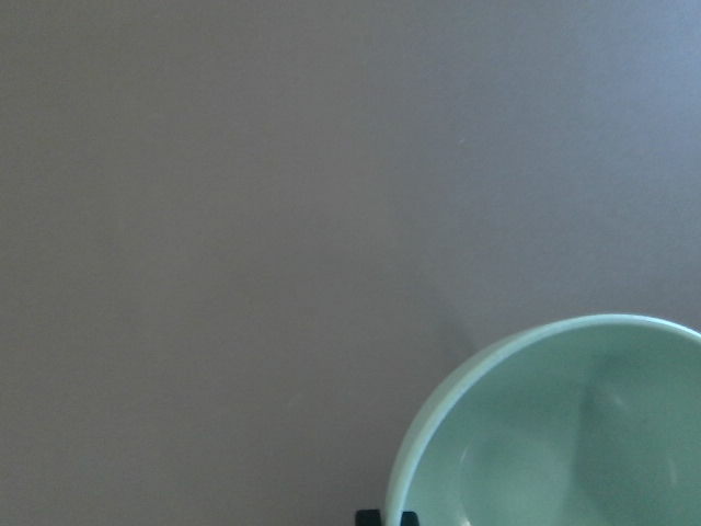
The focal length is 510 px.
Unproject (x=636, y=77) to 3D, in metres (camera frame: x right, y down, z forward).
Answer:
(0.146, -0.097, 0.260)

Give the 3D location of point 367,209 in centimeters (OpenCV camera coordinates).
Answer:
(0.7, -2.5, 23.1)

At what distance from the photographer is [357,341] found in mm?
227

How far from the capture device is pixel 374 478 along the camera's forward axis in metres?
0.226

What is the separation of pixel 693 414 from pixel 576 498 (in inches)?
2.07

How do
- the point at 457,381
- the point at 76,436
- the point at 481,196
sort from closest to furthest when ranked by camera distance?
the point at 457,381, the point at 76,436, the point at 481,196

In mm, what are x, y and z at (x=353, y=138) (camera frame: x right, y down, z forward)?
(1, -58, 232)

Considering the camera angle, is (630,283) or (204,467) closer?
(204,467)

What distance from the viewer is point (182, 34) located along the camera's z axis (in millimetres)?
221

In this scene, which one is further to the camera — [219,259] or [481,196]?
[481,196]

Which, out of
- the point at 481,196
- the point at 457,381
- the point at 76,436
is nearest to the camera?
the point at 457,381

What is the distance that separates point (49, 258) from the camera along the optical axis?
20.7 cm

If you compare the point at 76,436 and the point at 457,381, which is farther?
the point at 76,436

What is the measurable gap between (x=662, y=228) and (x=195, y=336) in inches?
9.17

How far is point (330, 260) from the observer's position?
0.227m

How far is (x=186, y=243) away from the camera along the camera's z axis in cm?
21.7

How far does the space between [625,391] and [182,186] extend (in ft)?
0.626

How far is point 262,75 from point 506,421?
0.177 m

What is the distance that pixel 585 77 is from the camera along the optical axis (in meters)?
0.255

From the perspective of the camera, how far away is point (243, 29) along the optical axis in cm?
22.6

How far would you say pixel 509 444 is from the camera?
0.192m

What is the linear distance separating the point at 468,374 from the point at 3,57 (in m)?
0.224

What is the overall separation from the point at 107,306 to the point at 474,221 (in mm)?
166
